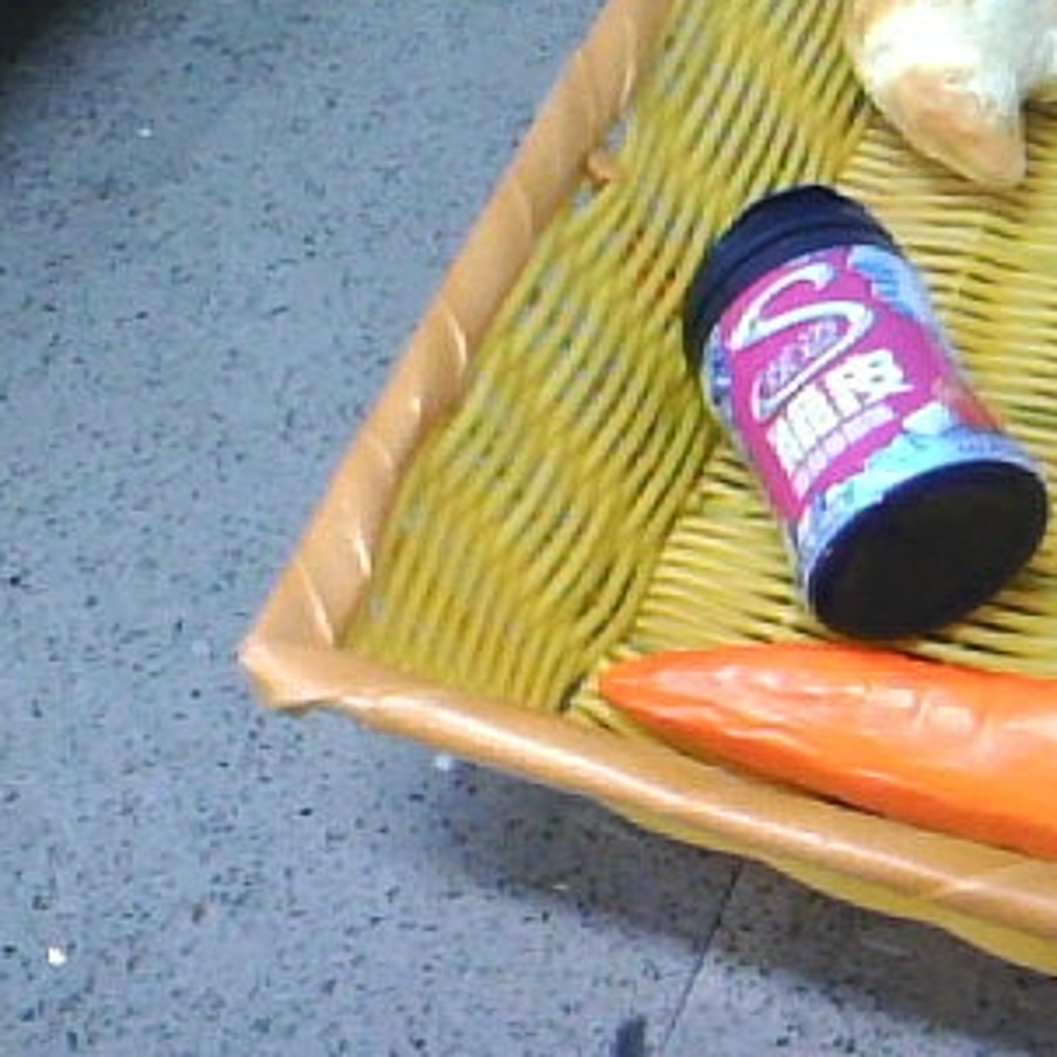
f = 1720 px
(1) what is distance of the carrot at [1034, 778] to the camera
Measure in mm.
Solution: 284 millimetres or so.
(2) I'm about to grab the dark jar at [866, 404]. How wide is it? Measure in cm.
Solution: Roughly 4 centimetres.
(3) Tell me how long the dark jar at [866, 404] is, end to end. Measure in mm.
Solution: close to 88 millimetres
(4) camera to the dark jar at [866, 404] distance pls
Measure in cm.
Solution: Around 31 centimetres.
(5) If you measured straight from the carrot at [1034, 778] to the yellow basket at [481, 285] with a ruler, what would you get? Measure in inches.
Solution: About 5 inches, straight-line.
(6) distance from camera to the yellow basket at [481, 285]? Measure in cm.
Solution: About 32 centimetres.
